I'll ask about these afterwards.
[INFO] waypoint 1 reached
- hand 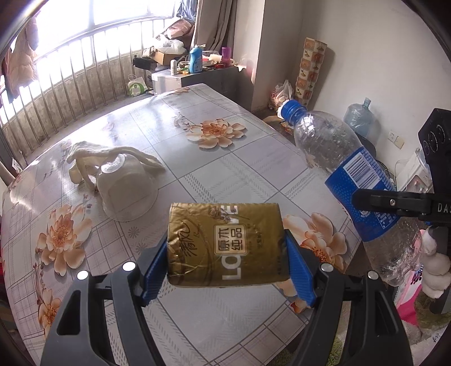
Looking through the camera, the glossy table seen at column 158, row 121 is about 330 mm away.
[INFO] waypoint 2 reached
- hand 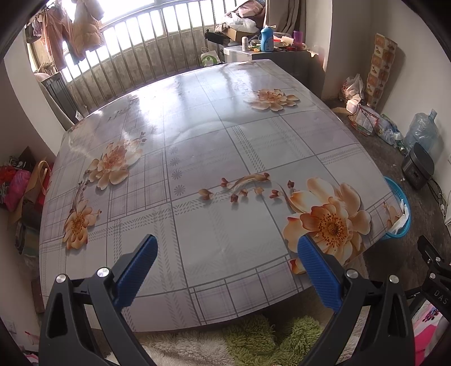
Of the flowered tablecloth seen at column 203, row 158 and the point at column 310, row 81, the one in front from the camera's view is the flowered tablecloth seen at column 203, row 158.
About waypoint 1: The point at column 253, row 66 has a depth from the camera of 1104 mm.
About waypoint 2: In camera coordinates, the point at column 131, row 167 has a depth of 234 mm.
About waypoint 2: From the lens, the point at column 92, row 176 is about 238 mm away.
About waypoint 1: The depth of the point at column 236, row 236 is 103 mm.
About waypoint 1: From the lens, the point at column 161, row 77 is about 903 mm away.
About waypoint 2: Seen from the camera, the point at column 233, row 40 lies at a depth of 1167 mm.
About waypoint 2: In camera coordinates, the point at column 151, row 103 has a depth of 345 mm.
